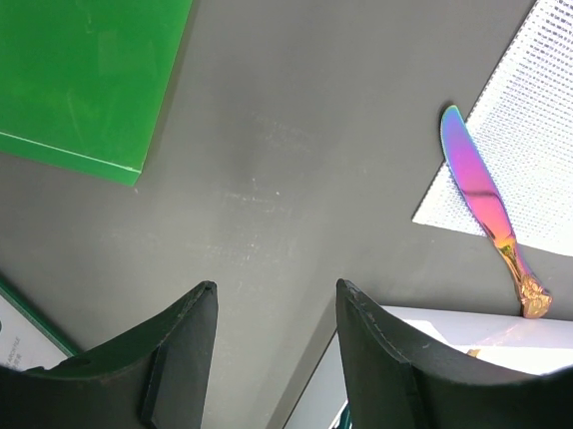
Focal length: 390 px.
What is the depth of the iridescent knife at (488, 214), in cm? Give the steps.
Real size ≈ 1.8 cm
Edge pixels: (477, 220), (504, 206)
Apparent size = sqrt((504 - 477)^2 + (220 - 206)^2) = 30 px
Distance = focal length * real size / apparent size = 390 * 1.8 / 30 = 23.4 cm
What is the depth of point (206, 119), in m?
0.16
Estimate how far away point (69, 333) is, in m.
0.20
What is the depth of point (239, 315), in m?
0.23
